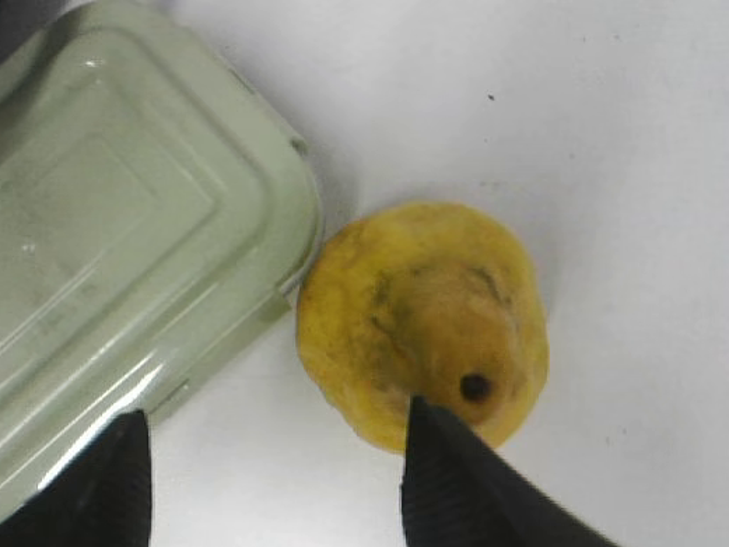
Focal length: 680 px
Find the left/right offset of the pear relative to the tips of the gripper. In metres, please.
0.033 m to the right.
Should the hand be moved left or right to match up with the lunch box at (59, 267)?
Left.
In the gripper frame, how far must I translate up or down so I'm aligned with the lunch box? In metres, please.
0.009 m up.
Looking down the gripper's axis, how far ahead of the tips is the pear? In metres, please.
Approx. 0.039 m.
Report the distance the lunch box lies ahead of the fingertips along the gripper's heading. In metres, please.
Approx. 0.070 m.
